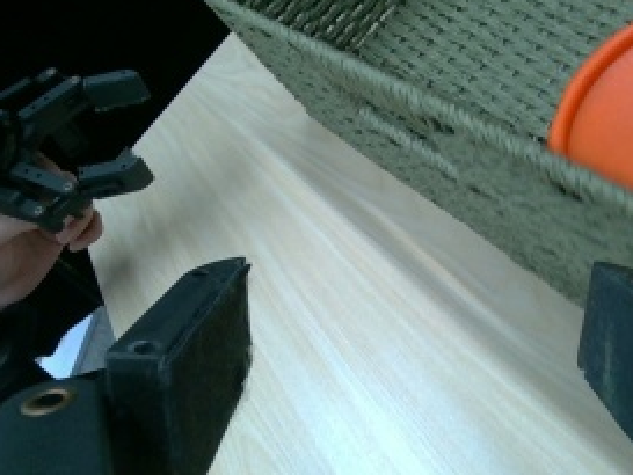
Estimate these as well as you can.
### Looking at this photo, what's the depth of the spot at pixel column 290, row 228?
It's about 367 mm away.

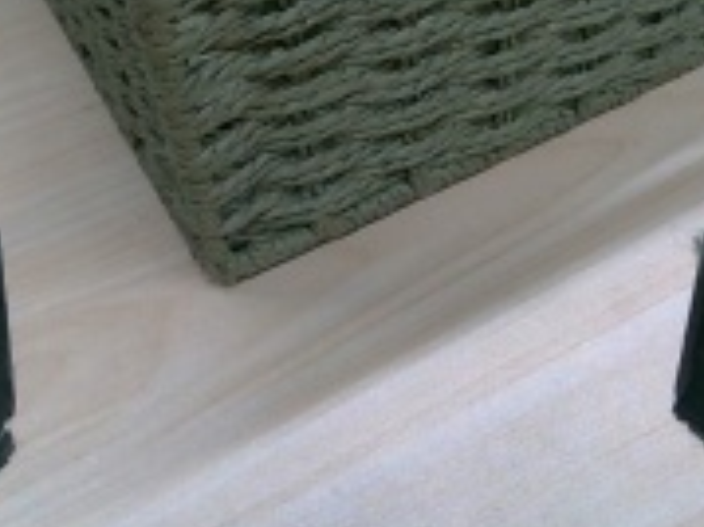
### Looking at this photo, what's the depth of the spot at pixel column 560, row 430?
It's about 194 mm away.

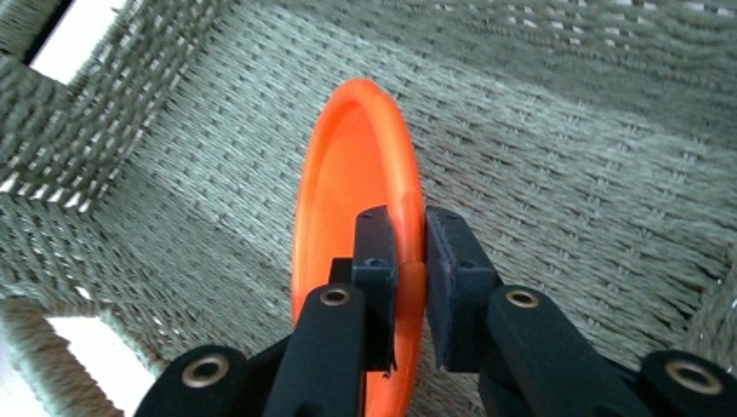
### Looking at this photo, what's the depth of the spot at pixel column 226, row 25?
It's about 314 mm away.

